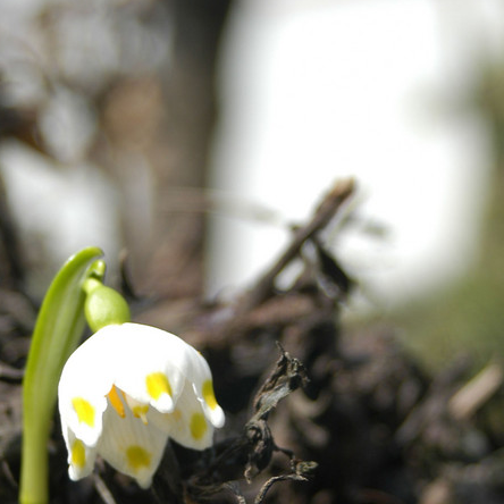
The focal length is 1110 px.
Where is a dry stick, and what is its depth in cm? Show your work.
Position in the image: (300, 241)
Edge pixels: (244, 309), (352, 178)
Apparent span = √((352 − 244)² + (309 − 178)²) = 170 px
True span ≈ 3.4 cm
Depth = focal length × true span ÷ apparent span = 1110 × 3.4 ÷ 170 = 22.2 cm
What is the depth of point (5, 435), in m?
0.20
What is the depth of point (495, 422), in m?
0.32
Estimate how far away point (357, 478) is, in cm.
25.7
